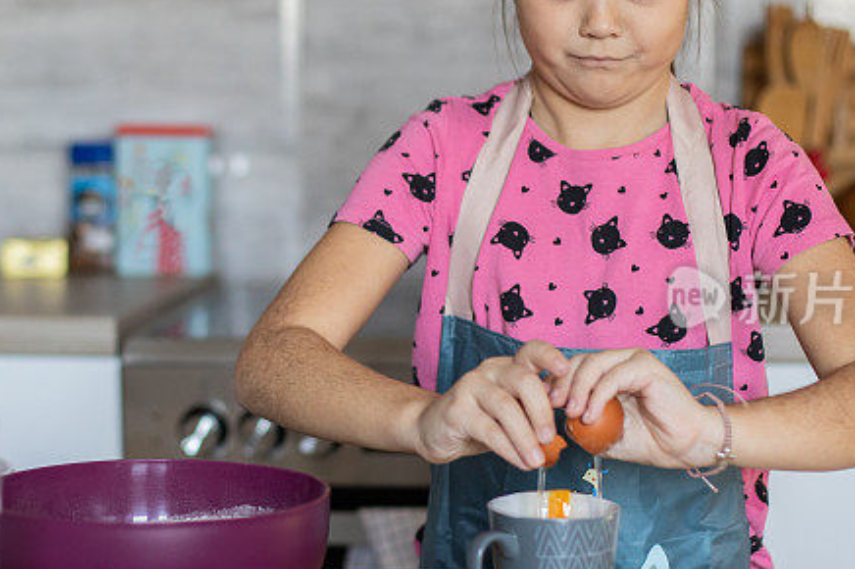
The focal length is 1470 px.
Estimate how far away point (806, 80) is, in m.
2.20
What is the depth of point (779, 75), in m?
2.21
